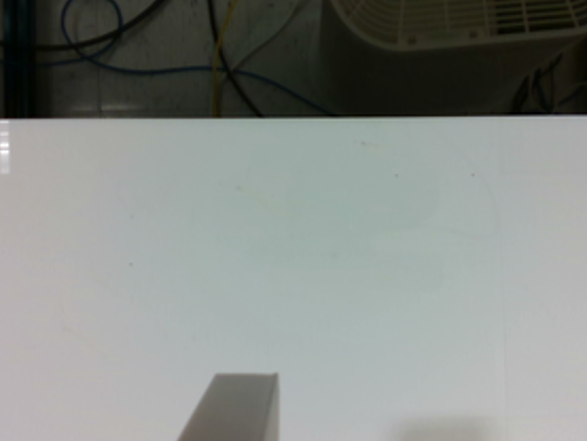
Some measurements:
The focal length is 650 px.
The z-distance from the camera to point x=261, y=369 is 13.0 inches.
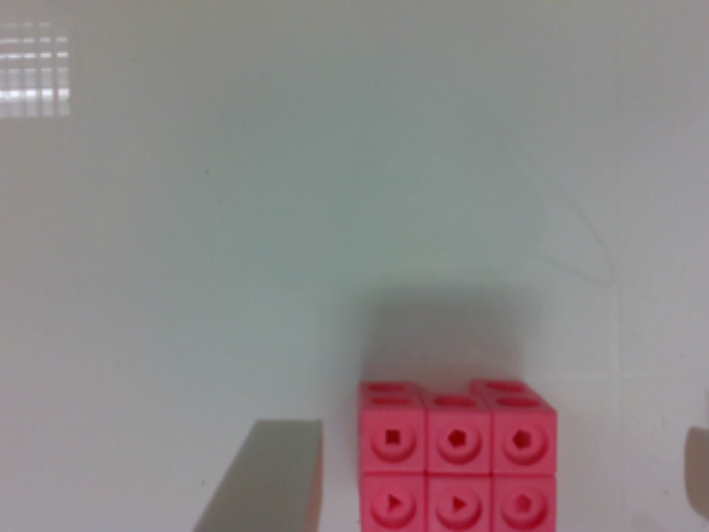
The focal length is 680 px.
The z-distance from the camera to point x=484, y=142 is 9.4 inches.
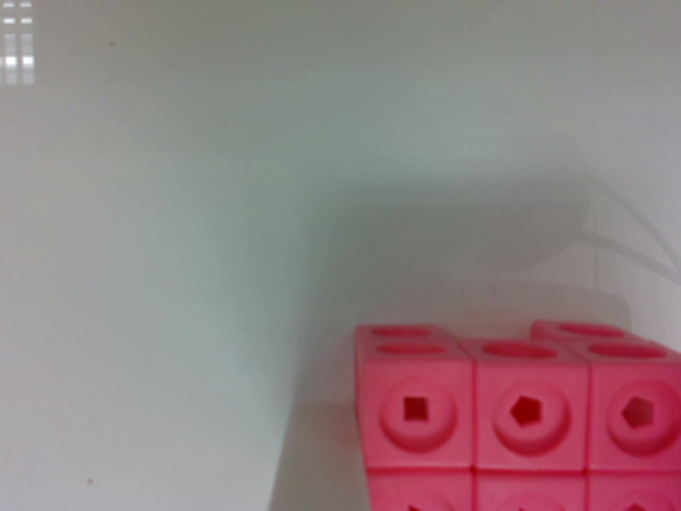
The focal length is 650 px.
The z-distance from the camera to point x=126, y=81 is 5.6 inches.
